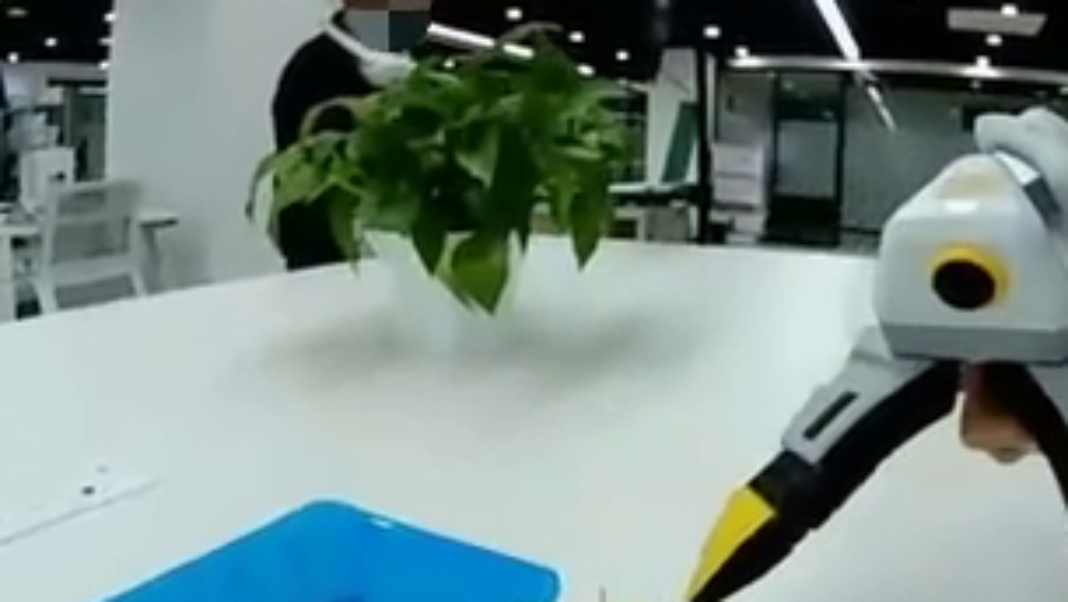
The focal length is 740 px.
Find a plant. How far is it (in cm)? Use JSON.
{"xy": [491, 141], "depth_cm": 63.1}
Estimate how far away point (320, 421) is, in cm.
53.1
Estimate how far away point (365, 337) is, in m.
0.808
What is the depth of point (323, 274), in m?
1.265
